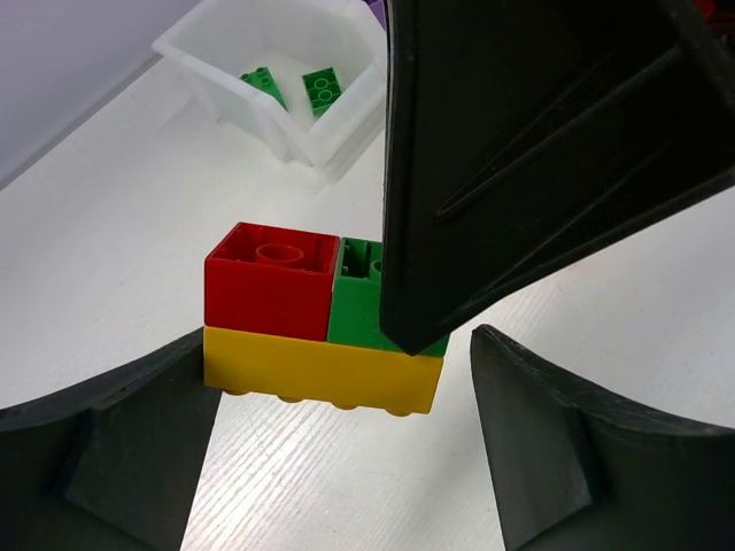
Seen from the camera, the spot at pixel [385, 431] lies at a depth of twelve inches.
Seen from the camera, the spot at pixel [168, 204] lies at a depth of sixteen inches.
Seen from the camera, the spot at pixel [267, 39] lies at a depth of eighteen inches.
Seen from the camera, the spot at pixel [70, 414] lies at a depth of three inches.
Seen from the camera, the spot at pixel [179, 136] lies at a depth of seventeen inches.
Seen from the camera, the spot at pixel [304, 358] lies at a depth of five inches.
The estimated depth of the spot at pixel [317, 133] from the camera is fifteen inches.
